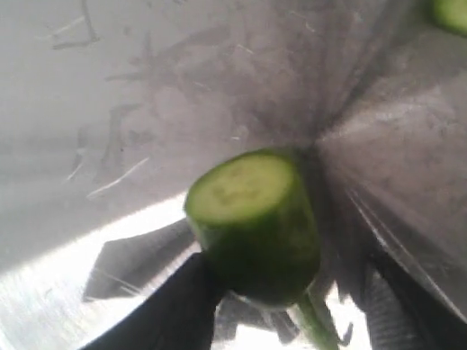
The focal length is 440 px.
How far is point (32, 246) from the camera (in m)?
0.127
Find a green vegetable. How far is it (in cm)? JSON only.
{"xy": [255, 231], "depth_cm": 9.5}
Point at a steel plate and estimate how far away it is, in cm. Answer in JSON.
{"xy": [133, 79], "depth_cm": 12.1}
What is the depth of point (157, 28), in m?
0.118
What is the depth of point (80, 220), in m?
0.125
